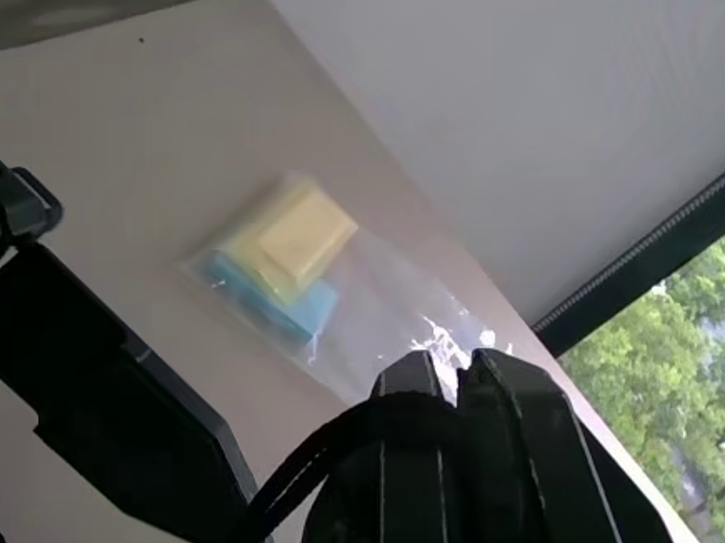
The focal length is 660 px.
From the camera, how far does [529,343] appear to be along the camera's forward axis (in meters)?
0.61

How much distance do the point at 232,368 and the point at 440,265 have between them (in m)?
0.28

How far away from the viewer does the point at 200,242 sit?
40.4 centimetres

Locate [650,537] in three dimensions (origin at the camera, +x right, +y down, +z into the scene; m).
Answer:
(0.028, 0.026, 0.061)

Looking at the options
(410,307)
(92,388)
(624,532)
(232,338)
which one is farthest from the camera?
(410,307)

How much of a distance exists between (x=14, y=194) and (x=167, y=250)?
26.6 cm

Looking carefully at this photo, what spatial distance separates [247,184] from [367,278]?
0.11 metres

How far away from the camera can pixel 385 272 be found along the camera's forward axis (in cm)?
50.5

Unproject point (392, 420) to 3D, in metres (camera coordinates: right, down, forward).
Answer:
(0.003, 0.017, 0.074)

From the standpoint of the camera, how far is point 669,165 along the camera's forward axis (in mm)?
796

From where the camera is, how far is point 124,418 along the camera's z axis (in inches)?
5.60

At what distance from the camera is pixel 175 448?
142 mm

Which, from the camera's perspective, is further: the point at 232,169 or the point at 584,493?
the point at 232,169

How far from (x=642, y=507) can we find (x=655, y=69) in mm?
805

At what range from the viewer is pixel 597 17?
752mm

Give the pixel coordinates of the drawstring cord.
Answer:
(287, 485)

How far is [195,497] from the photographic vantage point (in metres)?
0.14

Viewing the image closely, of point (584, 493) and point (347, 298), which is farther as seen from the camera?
point (347, 298)
